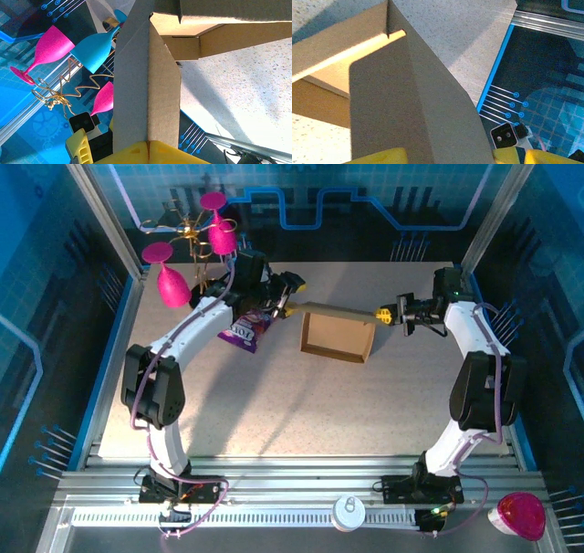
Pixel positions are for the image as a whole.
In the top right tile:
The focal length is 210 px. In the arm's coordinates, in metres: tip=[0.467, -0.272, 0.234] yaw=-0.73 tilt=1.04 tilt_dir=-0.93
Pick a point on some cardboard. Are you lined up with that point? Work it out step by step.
Cardboard: pixel (397, 110)
Going straight down, the gripper lands at: (298, 68)
Error right in the image ~ 0.013 m
Error up in the image ~ -0.009 m
Image right, in the arm's axes = (cos(yaw), sin(yaw)) = (cos(-0.73), sin(-0.73)) = (0.745, -0.667)
Image up, in the arm's axes = (-sin(yaw), cos(yaw)) = (0.667, 0.745)
Move = error right * image right + error up * image up = 0.013 * (0.745, -0.667) + (-0.009) * (0.667, 0.745) = (0.004, -0.015) m
Goal = tip + move = (0.467, -0.272) + (0.004, -0.015) = (0.471, -0.287) m
Length of the move = sqrt(0.004**2 + (-0.015)**2) = 0.016 m
Lined up (within 0.02 m)? 0.016 < 0.02, so yes
